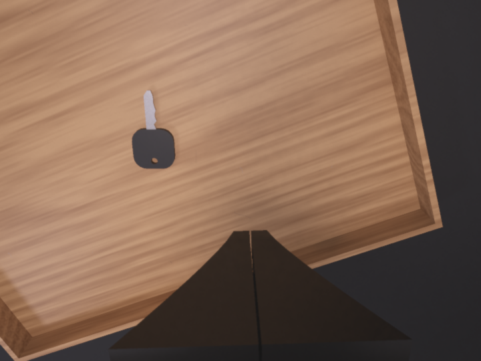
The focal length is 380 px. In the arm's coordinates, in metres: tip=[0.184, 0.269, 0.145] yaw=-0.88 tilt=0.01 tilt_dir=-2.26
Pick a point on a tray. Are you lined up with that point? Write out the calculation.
Tray: at (242, 128)
Going straight down, the gripper lands at: (244, 158)
Gap right in the picture ≈ -0.001 m
Gap up in the picture ≈ 0.019 m
Picture right, in the arm's axes = (cos(yaw), sin(yaw)) = (cos(-0.88), sin(-0.88)) = (0.637, -0.771)
Picture up, in the arm's axes = (-sin(yaw), cos(yaw)) = (0.771, 0.637)
Move = gap right × picture right + gap up × picture up = -0.001 × (0.637, -0.771) + 0.019 × (0.771, 0.637) = (0.014, 0.013) m
Target = tip + move = (0.184, 0.269) + (0.014, 0.013) = (0.198, 0.282) m
Length of the move = √(0.014² + 0.013²) = 0.019 m
Lined up (within 0.02 m)? 0.019 < 0.02, so yes
